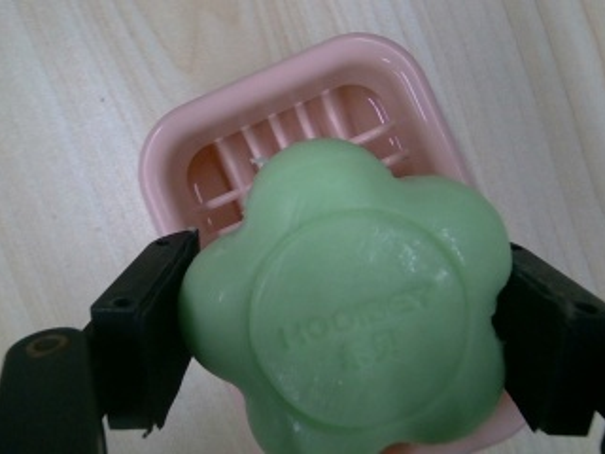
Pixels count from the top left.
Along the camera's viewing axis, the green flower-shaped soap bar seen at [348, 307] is 7cm out.
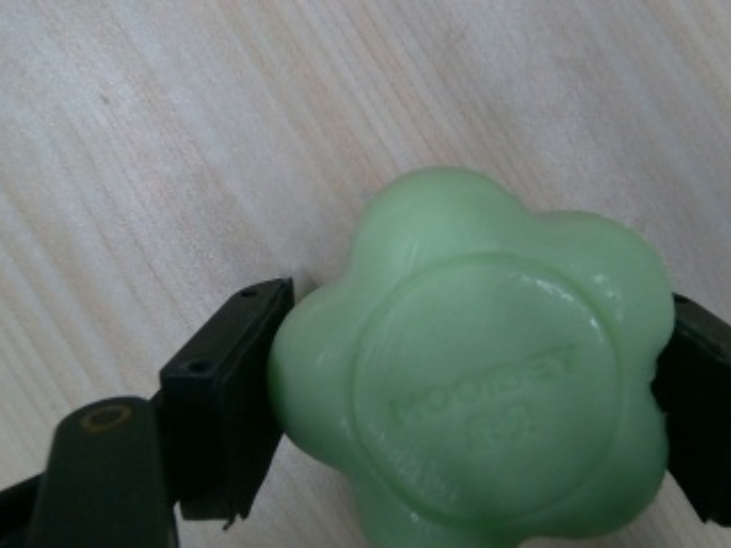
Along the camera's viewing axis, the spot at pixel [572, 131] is 10cm out.
